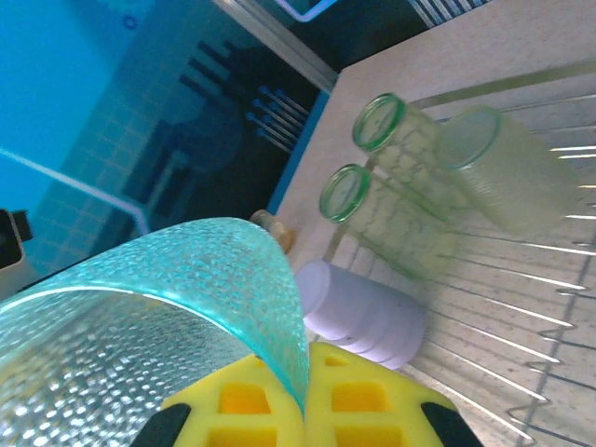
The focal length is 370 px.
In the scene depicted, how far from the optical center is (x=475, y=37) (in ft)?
1.80

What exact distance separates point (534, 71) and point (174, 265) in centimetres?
51.5

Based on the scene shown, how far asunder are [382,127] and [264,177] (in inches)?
22.16

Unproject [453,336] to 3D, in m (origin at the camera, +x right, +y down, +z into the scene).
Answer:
(0.159, 0.112, 0.373)

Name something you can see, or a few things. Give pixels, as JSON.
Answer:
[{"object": "teal cup", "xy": [140, 306]}]

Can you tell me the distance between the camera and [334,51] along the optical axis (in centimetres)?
83.7

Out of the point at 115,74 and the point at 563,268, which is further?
the point at 115,74

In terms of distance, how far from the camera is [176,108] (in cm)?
76.1

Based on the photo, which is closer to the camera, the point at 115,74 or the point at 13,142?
the point at 13,142

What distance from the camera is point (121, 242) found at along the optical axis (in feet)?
2.40

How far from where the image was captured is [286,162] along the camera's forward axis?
0.91m

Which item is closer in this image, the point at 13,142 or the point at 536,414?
the point at 536,414

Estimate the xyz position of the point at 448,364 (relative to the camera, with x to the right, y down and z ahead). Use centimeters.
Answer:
(15.0, 13.8, 36.5)

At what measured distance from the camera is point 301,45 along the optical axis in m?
0.86

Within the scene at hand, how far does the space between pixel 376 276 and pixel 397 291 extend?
0.11 metres

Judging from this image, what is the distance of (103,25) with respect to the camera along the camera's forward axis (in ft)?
2.23

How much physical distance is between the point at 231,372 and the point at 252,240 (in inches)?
1.87

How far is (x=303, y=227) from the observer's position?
0.70 m
